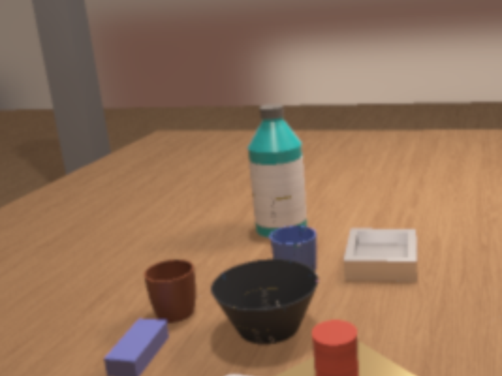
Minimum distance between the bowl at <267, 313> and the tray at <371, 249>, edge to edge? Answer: 7 cm
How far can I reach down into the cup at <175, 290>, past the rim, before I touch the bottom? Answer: 4 cm
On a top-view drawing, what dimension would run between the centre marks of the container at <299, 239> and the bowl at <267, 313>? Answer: 13 cm
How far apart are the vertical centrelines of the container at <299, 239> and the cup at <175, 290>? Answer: 15 cm
